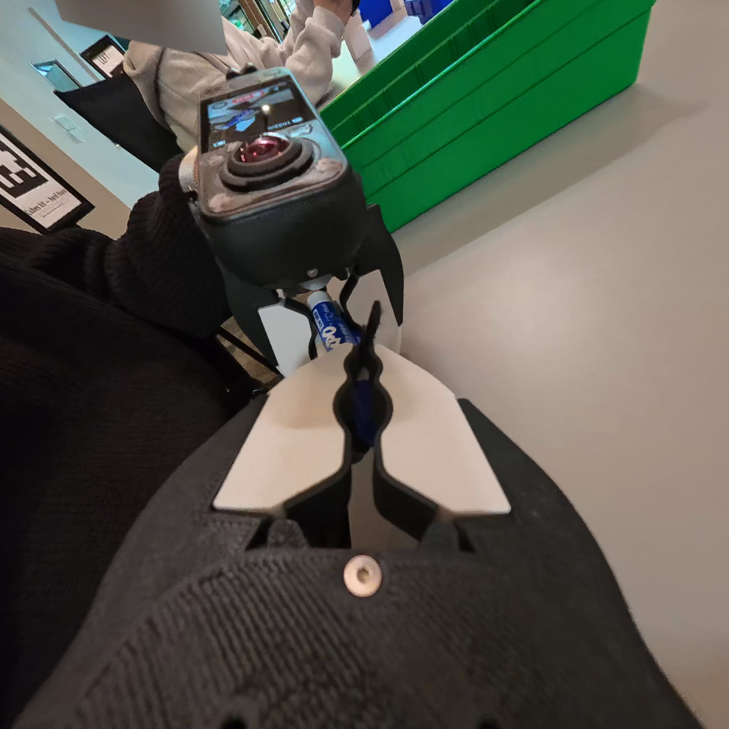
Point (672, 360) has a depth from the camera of 6.0 in.
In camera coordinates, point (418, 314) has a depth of 10.3 in.
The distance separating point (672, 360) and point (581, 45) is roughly 10.7 in.
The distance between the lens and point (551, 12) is 8.9 in.
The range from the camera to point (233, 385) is 15.1 in.
